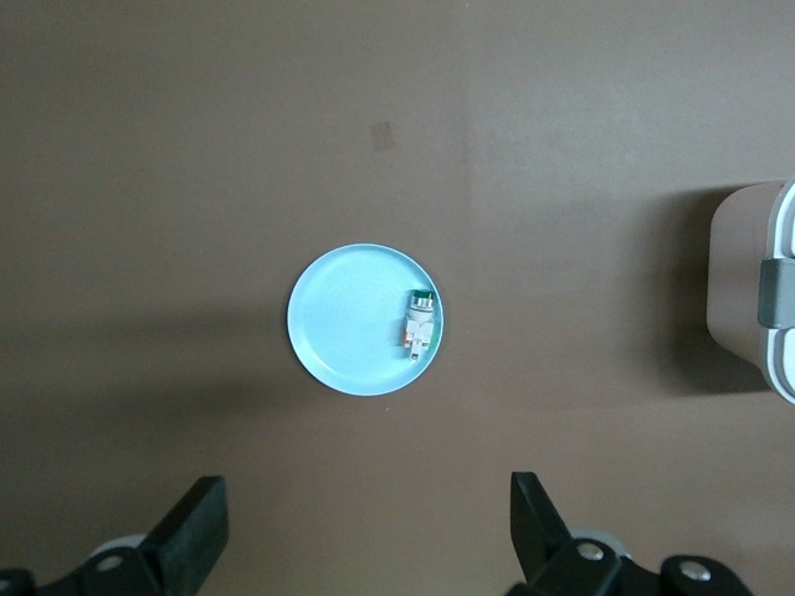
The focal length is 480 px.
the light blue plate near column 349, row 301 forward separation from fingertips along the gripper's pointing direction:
16.5 in
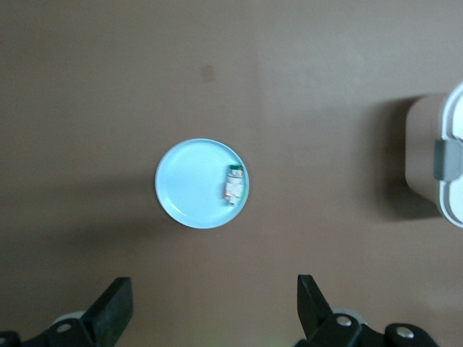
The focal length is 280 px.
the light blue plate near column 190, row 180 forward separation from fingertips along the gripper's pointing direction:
16.1 in
